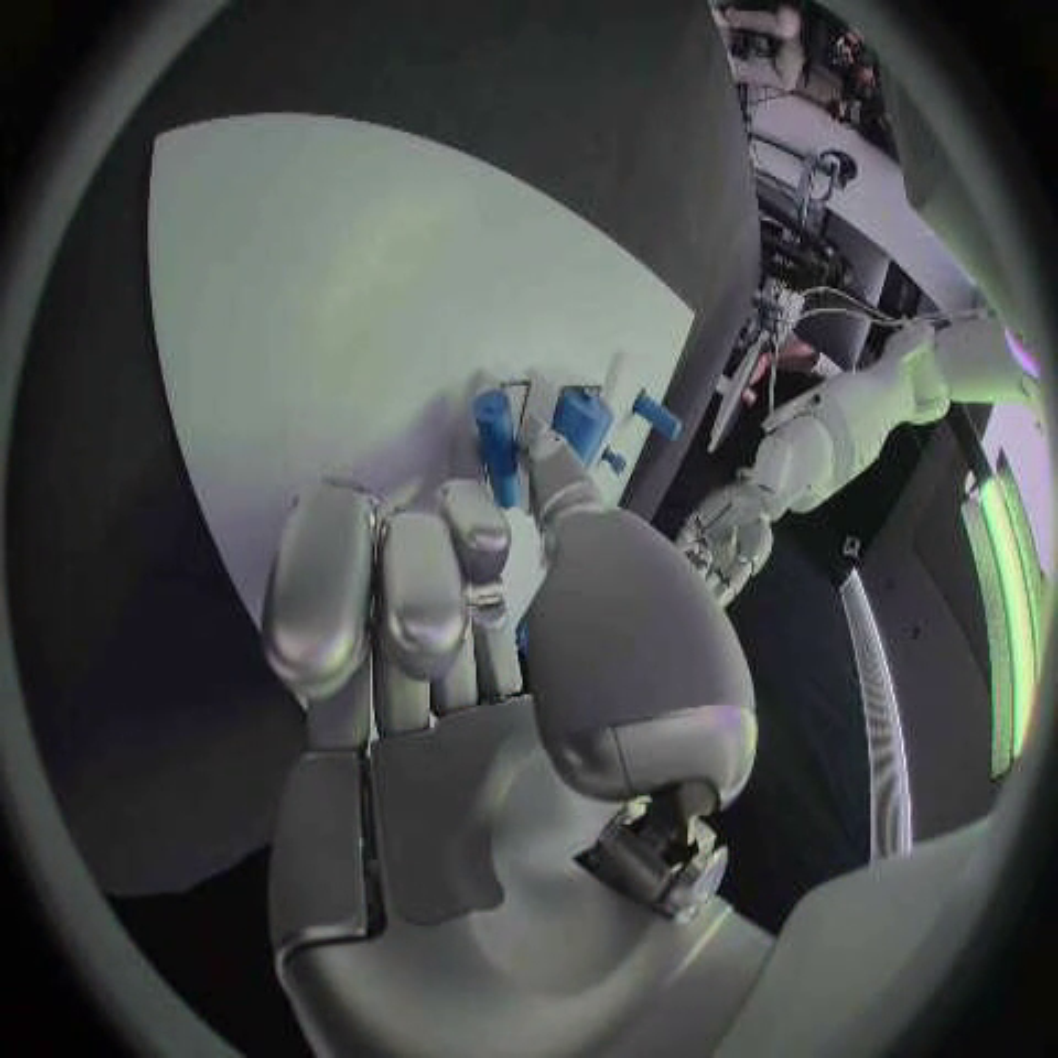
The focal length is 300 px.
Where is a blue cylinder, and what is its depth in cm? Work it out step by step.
Pixel: (583, 417)
Edge pixels: (555, 411), (604, 435)
Size in pixels = sqrt((604 - 555)^2 + (435 - 411)^2) = 55 px
True size: about 2.8 cm
Depth = focal length * true size / size in pixels = 300 * 2.8 / 55 = 15.3 cm
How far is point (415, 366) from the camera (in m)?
0.100
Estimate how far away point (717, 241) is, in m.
0.224
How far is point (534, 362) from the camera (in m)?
0.143
